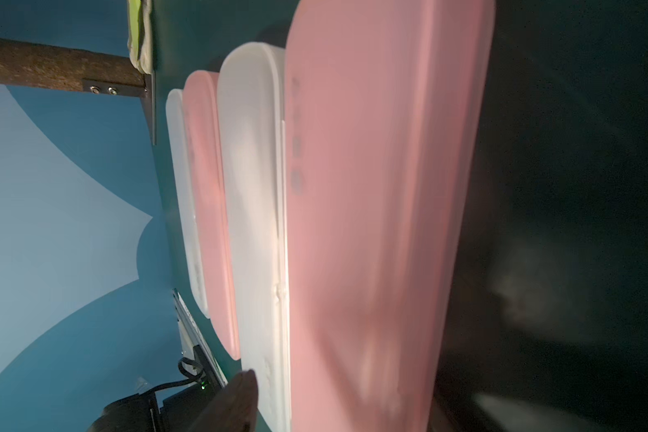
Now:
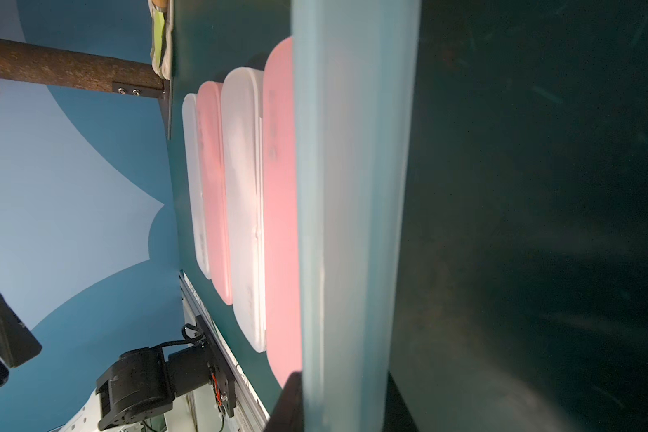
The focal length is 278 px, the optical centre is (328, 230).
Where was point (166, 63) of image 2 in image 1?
[146, 54]
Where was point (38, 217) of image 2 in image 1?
[3, 240]
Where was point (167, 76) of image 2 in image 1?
[148, 70]
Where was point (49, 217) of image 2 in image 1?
[17, 239]
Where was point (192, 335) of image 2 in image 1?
[191, 370]
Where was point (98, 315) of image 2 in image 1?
[82, 346]
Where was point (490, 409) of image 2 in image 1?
out of view
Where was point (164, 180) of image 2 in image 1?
[151, 190]
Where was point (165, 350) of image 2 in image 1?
[158, 394]
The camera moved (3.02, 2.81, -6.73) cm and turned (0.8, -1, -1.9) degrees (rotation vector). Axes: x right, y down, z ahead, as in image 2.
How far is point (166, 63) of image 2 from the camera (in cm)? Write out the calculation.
Same point in image 1: (146, 54)
Lens distortion: small, but non-square pixels can throw off triangulation
Depth by eye: about 44.2 cm
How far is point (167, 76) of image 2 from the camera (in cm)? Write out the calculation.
Same point in image 1: (148, 70)
Lens distortion: small, but non-square pixels can throw off triangulation
Depth by eye: about 45.5 cm
